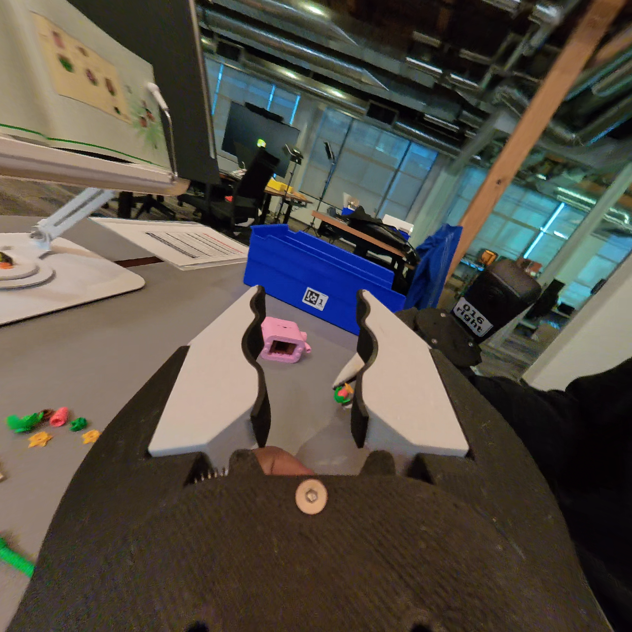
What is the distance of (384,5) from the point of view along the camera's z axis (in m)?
3.388

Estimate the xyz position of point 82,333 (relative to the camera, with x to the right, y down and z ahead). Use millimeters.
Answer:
(-212, 16, 240)

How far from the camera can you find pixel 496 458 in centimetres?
6.0

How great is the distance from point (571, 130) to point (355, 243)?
3.340m

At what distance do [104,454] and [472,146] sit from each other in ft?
18.709

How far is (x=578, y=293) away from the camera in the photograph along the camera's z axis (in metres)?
4.297

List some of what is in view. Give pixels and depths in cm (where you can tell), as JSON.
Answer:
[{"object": "blue bin", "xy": [318, 273], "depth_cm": 44.3}, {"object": "paper sheet", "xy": [191, 243], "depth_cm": 56.1}, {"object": "instruction booklet", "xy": [78, 78], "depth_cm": 20.5}, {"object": "pink block", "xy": [282, 343]}]

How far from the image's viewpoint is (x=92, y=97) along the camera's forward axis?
21.6 cm

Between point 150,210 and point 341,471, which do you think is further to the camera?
point 150,210

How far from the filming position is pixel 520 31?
2882 mm

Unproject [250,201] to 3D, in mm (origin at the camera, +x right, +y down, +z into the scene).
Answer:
(-572, -1003, 2332)

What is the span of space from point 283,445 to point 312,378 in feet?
0.354

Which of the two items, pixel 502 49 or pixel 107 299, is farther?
pixel 502 49

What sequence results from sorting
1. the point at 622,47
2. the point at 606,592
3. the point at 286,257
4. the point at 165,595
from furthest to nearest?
the point at 622,47 > the point at 286,257 > the point at 606,592 > the point at 165,595

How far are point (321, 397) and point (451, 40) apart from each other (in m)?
5.047

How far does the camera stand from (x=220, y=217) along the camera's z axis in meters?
2.102

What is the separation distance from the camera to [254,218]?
2.484 meters

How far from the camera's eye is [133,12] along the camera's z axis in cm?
25.2
